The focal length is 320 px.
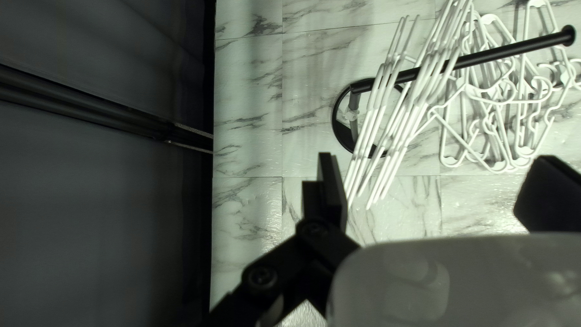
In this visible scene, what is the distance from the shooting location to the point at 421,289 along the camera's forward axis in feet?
0.235

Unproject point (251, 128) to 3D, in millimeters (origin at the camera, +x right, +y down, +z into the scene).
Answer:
(-86, -95, 718)

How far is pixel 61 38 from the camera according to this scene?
50.3 centimetres

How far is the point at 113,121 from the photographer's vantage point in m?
0.595

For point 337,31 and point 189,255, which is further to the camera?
point 189,255

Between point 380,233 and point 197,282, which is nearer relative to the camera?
point 380,233

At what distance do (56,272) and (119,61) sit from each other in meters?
0.377

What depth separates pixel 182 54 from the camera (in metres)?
0.824

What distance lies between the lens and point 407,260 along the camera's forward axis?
0.078 m

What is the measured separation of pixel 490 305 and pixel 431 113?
2.041 feet

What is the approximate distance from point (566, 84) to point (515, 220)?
0.804 feet

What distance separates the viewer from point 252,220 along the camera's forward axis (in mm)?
702

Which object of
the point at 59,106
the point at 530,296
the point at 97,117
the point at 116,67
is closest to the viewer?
the point at 530,296

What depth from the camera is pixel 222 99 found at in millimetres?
737

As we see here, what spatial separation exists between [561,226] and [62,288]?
596 millimetres

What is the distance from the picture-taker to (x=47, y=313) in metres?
0.468

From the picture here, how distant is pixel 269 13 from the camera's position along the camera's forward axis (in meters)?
0.727

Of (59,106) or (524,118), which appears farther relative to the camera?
(524,118)

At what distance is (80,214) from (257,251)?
0.328m

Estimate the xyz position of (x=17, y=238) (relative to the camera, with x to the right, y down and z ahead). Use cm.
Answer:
(-36.0, 8.7, 43.7)

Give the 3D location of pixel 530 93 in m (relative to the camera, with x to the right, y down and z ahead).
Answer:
(0.429, -0.142, 0.596)

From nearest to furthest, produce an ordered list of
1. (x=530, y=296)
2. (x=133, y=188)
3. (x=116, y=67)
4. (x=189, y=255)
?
(x=530, y=296) → (x=116, y=67) → (x=133, y=188) → (x=189, y=255)

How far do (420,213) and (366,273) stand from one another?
1.969ft
